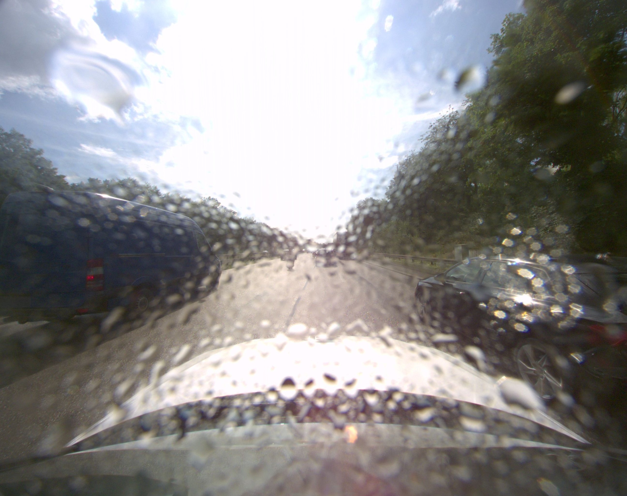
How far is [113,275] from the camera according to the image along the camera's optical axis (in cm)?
442

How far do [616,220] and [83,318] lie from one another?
706 inches

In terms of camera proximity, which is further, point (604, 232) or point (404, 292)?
point (604, 232)

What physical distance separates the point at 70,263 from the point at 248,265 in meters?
19.9

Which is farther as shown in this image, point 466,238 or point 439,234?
point 439,234

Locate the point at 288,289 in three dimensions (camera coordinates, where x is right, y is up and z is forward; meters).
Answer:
(-1.14, -1.62, 9.09)

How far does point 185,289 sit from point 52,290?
131 inches

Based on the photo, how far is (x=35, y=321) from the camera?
3.63 meters

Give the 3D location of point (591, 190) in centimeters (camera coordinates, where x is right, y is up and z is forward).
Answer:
(1217, 247, 1045)

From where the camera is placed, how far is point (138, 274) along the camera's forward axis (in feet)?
16.6

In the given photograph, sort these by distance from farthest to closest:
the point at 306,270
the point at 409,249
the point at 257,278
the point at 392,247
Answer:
1. the point at 392,247
2. the point at 409,249
3. the point at 306,270
4. the point at 257,278

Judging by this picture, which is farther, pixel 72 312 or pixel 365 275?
pixel 365 275

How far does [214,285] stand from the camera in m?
8.76

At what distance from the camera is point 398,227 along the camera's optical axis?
39.8 metres

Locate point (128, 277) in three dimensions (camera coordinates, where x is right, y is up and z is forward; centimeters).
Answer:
(-387, -62, 478)

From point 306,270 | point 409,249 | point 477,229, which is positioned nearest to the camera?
point 306,270

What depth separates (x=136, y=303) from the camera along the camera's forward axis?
198 inches

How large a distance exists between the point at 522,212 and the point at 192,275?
2053 cm

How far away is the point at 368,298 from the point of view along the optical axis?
727 cm

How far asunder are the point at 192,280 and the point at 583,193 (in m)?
16.9

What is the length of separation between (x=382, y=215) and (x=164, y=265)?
6557 cm

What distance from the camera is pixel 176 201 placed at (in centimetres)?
6168

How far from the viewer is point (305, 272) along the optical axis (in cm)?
1542
